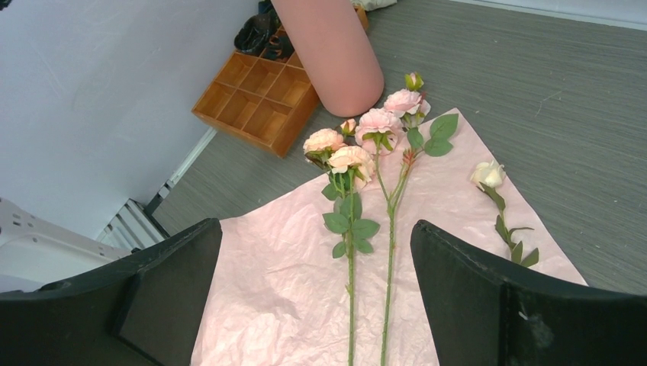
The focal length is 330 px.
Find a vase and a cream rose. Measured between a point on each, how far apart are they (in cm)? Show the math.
Vase: pixel (329, 38), depth ≈ 46.4 cm
Cream rose: pixel (351, 158), depth ≈ 52.3 cm
Difference across the image ≈ 16.8 cm
Depth difference = 52.3 − 46.4 = 5.9 cm
Straight-line distance = √(difference across the image² + depth difference²) = √(16.8² + 5.9²) = 17.8 cm
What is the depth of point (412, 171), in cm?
52.4
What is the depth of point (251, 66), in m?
0.754
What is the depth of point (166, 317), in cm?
9.9
